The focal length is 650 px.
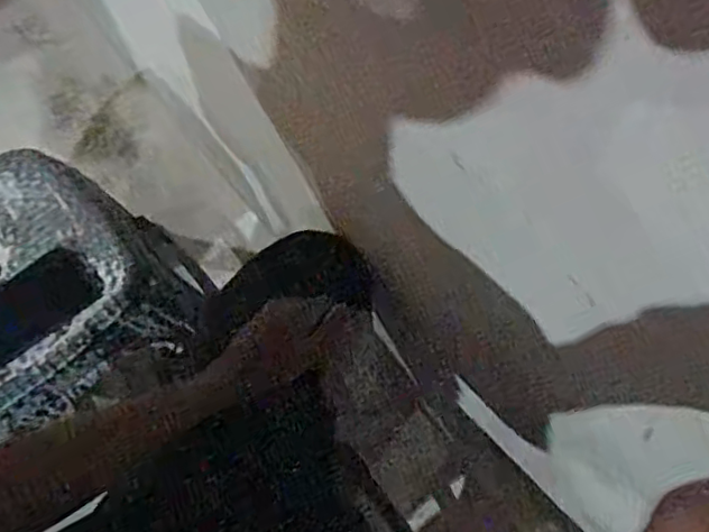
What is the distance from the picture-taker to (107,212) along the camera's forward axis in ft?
2.573

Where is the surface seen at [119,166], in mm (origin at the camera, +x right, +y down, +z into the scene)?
(-461, -197, 1283)

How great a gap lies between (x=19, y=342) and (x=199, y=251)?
1.662 feet

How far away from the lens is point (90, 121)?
1.318 m

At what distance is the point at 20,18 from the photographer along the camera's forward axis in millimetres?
1351

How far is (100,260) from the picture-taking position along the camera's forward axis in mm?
756

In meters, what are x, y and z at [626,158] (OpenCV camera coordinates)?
(0.108, -0.043, 0.251)

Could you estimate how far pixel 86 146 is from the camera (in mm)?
1302

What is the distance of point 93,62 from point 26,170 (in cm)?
66.3

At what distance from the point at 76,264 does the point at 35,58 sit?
2.711ft

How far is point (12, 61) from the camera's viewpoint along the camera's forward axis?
1.357m

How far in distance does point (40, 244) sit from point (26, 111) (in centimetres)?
73.1

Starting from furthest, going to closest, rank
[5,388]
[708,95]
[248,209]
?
[248,209], [5,388], [708,95]

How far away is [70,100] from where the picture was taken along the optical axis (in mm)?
1353

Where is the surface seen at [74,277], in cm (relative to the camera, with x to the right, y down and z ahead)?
(-31.6, 1.2, 74.8)

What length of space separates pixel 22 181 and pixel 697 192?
0.768 meters

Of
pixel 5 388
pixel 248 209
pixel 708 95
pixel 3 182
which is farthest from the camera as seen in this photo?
pixel 248 209

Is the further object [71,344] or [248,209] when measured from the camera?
[248,209]

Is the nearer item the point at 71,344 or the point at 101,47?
the point at 71,344

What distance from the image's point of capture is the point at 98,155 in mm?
1294

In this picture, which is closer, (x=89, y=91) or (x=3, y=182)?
(x=3, y=182)

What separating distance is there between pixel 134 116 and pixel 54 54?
0.209 metres

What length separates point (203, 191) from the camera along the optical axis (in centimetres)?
124.5
